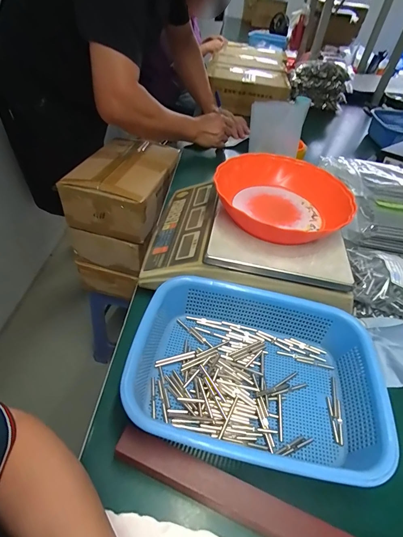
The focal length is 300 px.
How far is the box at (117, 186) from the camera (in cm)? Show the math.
Opposite edges: (57, 183), (161, 208)
Actual size ≈ 27.2 cm
Apparent size = √((161 − 57)² + (208 − 183)²) = 107 px
Distance = focal length × actual size ÷ apparent size = 300 × 27.2 ÷ 107 = 76.3 cm
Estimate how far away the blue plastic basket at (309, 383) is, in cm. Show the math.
Opposite edges: (123, 367), (398, 436)
Actual size ≈ 35.4 cm
Apparent size = √((398 − 123)² + (436 − 367)²) = 284 px
Distance = focal length × actual size ÷ apparent size = 300 × 35.4 ÷ 284 = 37.4 cm
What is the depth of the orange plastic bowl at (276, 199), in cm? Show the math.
Opposite edges: (213, 177), (356, 213)
Actual size ≈ 23.4 cm
Apparent size = √((356 − 213)² + (213 − 177)²) = 147 px
Distance = focal length × actual size ÷ apparent size = 300 × 23.4 ÷ 147 = 47.8 cm
